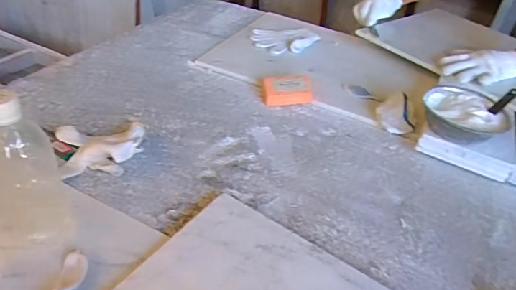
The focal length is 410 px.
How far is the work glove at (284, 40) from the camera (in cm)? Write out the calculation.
Endpoints: (249, 38), (320, 37)
Physical size ~ 18.3 cm
Size in pixels = sqrt((320 - 249)**2 + (38 - 37)**2) = 71 px
Distance = focal length * physical size / size in pixels = 410 * 18.3 / 71 = 105.7 cm
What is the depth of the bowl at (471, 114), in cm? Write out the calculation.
Endpoints: (422, 100), (511, 126)
Physical size ~ 16.8 cm
Size in pixels = sqrt((511 - 422)**2 + (126 - 100)**2) = 93 px
Distance = focal length * physical size / size in pixels = 410 * 16.8 / 93 = 74.1 cm
